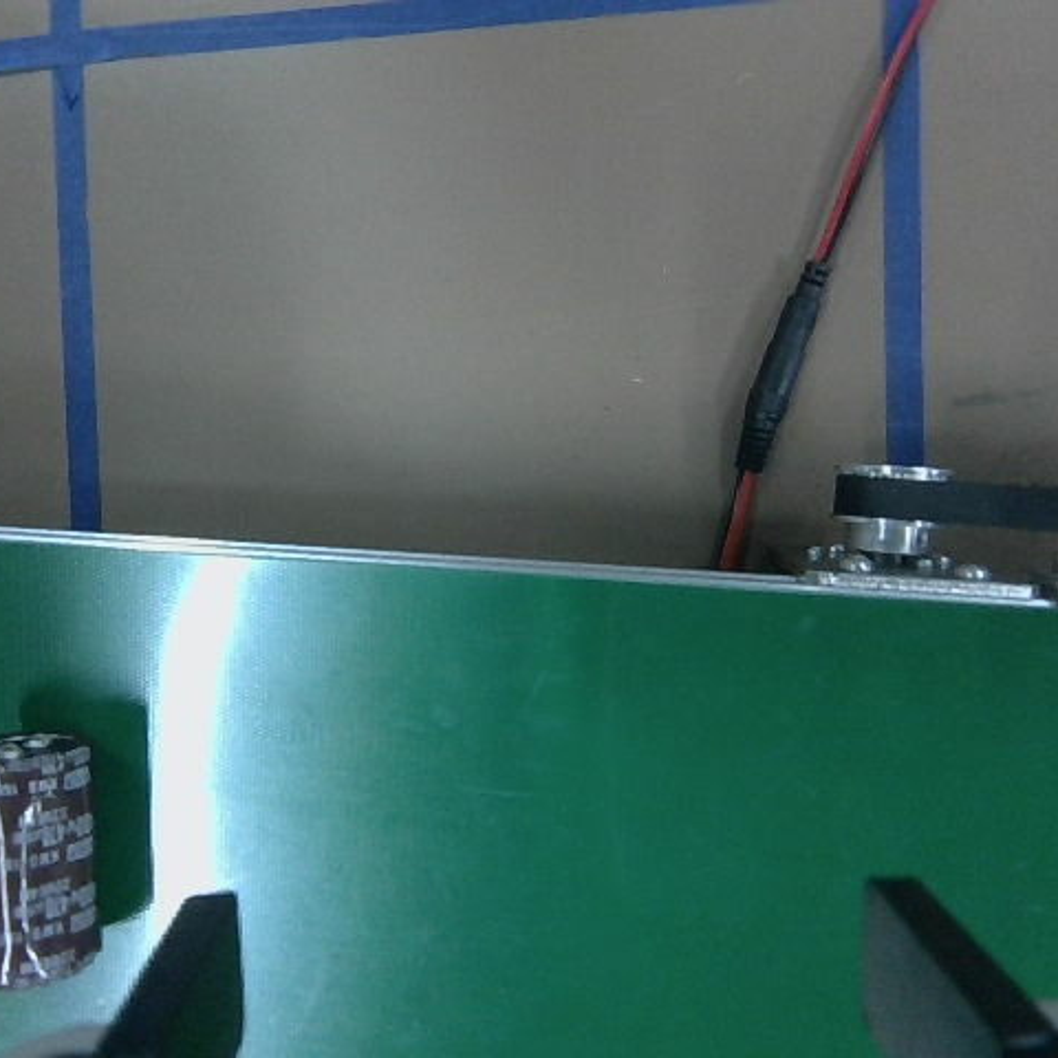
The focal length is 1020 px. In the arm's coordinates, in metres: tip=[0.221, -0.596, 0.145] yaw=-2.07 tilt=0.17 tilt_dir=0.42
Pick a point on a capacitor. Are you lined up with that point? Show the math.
Capacitor: pixel (25, 821)
Spot straight below the gripper: (565, 787)
Gap right in the image: about -0.125 m
Gap up in the image: about -0.007 m
Image right, in the arm's axes = (cos(yaw), sin(yaw)) = (cos(-2.07), sin(-2.07)) = (-0.479, -0.878)
Image up, in the arm's axes = (-sin(yaw), cos(yaw)) = (0.878, -0.479)
Move = gap right * image right + gap up * image up = -0.125 * (-0.479, -0.878) + (-0.007) * (0.878, -0.479) = (0.054, 0.113) m
New position = tip + move = (0.221, -0.596) + (0.054, 0.113) = (0.275, -0.483) m
Distance to move = sqrt(0.054^2 + 0.113^2) = 0.125 m
Lined up (within 0.02 m)? 0.125 >= 0.02, so no
